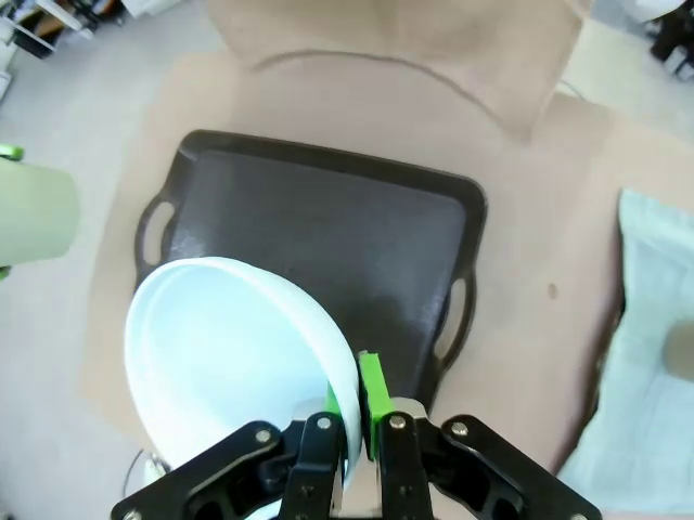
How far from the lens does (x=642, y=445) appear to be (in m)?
0.325

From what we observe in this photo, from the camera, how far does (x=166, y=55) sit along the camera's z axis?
1649 mm

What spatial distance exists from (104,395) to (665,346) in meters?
0.750

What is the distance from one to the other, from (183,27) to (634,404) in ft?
7.363

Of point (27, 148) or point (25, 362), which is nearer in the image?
point (25, 362)

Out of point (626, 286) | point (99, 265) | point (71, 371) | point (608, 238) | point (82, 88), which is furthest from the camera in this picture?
point (82, 88)

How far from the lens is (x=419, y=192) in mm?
421

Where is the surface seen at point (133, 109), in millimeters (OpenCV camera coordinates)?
(-1064, -786, 1654)

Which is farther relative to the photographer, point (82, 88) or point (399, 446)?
point (82, 88)

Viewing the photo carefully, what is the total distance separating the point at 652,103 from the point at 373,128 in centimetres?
139.9

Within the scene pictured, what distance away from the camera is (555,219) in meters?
0.387

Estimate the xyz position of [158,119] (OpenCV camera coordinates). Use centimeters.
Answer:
(-28.7, -22.5, 52.2)

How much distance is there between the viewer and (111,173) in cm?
164.1

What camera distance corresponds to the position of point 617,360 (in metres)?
0.337

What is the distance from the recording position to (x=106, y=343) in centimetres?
50.3

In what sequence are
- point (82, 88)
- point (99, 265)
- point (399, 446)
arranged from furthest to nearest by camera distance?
point (82, 88) > point (99, 265) > point (399, 446)

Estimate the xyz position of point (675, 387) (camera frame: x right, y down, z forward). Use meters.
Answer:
(0.376, 0.138, 0.325)

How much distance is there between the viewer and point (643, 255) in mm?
339

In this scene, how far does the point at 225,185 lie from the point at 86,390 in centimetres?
39.7

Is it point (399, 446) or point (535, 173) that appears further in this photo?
point (535, 173)

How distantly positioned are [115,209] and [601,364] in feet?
2.188

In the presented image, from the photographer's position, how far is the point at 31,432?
1.683 m

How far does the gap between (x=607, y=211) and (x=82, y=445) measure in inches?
89.07
